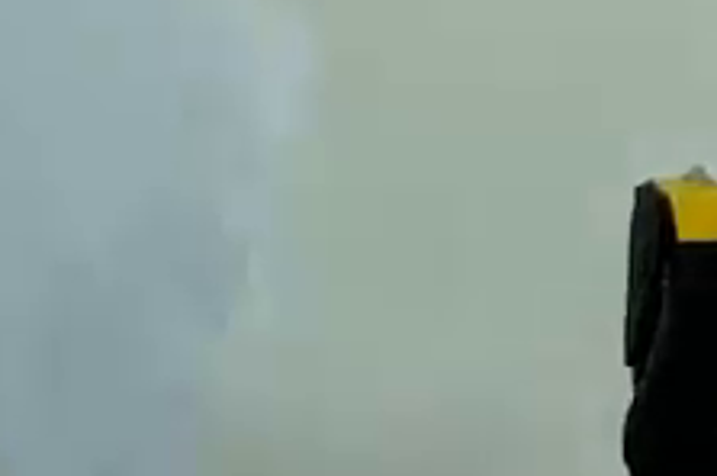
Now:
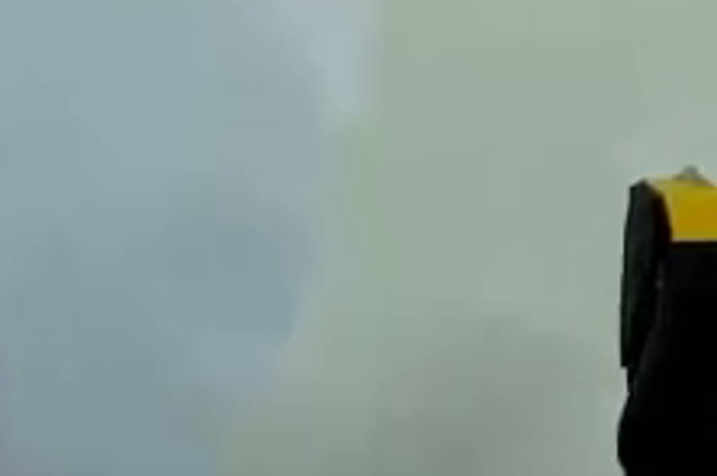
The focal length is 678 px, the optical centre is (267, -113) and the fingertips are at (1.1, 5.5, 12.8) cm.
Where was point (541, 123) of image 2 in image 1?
[483, 165]
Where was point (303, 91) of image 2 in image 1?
[253, 125]
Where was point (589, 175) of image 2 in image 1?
[530, 213]
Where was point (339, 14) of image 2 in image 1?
[285, 54]
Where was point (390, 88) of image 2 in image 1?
[335, 125]
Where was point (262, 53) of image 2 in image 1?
[215, 89]
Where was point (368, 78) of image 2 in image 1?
[313, 115]
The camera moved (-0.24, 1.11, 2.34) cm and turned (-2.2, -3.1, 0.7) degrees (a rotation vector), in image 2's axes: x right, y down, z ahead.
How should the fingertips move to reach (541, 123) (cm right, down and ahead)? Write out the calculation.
Match in image 1: (483, 165)
Lens distortion: too large to triangulate
Estimated depth ≈ 17.6 cm
Right of the camera ≈ 7.9 cm
Down from the camera ≈ 6.8 cm
From the fingertips = (right, down, depth) - fingertips = (7.9, 6.8, 17.6) - (1.1, 5.5, 12.8) = (6.8, 1.3, 4.8) cm
Between the fingers? no
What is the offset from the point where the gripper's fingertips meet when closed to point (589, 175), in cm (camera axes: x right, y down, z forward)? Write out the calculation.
Match in image 1: (530, 213)
Lens distortion: too large to triangulate
Estimated depth ≈ 15.9 cm
Right of the camera ≈ 8.9 cm
Down from the camera ≈ 7.9 cm
From the fingertips = (right, down, depth) - fingertips = (8.9, 7.9, 15.9) - (1.1, 5.5, 12.8) = (7.8, 2.4, 3.1) cm
Between the fingers? no
